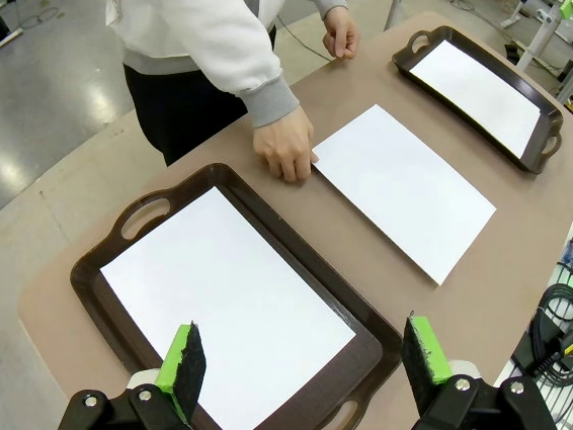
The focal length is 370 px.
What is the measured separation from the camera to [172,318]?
1.486ft

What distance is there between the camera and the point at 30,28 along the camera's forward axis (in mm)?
2101

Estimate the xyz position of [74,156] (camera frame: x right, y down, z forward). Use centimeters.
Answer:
(-105.2, -29.2, 159.2)

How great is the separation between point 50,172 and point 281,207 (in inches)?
60.89

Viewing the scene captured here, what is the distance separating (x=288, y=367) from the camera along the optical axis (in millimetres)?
438

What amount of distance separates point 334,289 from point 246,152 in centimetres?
26.2

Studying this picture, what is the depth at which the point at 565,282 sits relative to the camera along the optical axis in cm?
68.2

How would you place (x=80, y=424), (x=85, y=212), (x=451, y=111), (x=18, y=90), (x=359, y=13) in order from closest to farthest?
1. (x=80, y=424)
2. (x=451, y=111)
3. (x=85, y=212)
4. (x=18, y=90)
5. (x=359, y=13)

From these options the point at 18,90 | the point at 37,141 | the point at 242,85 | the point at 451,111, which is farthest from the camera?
the point at 18,90

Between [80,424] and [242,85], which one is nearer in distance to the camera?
[80,424]

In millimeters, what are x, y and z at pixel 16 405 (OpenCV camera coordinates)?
(-1119, 780, 1060)

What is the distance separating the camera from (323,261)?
48.4 centimetres

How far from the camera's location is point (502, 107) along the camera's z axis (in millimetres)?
698

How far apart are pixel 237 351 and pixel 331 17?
617 mm

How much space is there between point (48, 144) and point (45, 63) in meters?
0.777

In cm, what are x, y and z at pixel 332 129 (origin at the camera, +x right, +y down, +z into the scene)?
(8.0, -15.0, 62.4)

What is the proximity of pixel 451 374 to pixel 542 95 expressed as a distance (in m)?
0.893

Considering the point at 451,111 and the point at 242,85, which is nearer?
the point at 242,85

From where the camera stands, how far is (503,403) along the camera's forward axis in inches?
3.21

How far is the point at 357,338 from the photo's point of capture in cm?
46.1

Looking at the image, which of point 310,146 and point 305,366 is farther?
point 310,146

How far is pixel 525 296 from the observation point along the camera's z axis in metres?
0.506

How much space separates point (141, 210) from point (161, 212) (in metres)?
0.031
